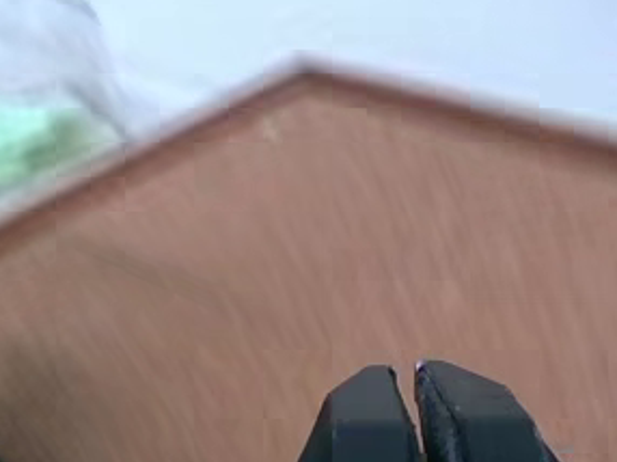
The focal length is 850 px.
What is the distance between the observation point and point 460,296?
0.717 ft

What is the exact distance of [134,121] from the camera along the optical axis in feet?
1.191

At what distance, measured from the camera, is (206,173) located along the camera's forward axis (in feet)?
0.986

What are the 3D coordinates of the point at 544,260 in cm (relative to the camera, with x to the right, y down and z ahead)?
(6.3, 0.8, 22.7)

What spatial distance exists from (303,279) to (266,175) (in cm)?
6.5

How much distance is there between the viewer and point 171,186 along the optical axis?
0.974ft

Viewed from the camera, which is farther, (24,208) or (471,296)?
(24,208)

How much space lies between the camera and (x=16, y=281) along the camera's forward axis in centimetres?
26.0

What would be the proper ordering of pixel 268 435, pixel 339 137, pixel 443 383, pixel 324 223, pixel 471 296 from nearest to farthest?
pixel 443 383, pixel 268 435, pixel 471 296, pixel 324 223, pixel 339 137

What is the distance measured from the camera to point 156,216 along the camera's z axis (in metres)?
0.281

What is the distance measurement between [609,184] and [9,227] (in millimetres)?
194

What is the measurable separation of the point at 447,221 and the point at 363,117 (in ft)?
0.265

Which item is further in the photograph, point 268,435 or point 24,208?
point 24,208

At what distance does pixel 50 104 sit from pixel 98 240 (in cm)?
11.9

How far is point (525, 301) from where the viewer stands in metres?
0.212

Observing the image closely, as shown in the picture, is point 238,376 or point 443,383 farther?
point 238,376

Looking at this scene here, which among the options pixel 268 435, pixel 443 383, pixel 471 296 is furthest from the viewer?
pixel 471 296

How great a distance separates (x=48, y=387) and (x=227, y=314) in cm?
5.0

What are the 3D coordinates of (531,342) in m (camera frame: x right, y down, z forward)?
(0.053, 0.026, 0.199)

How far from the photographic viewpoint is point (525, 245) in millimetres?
234

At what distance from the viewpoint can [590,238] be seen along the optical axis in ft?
0.758

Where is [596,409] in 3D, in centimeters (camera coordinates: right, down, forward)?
(6.2, 3.8, 17.8)

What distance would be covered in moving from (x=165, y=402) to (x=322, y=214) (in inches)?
3.41
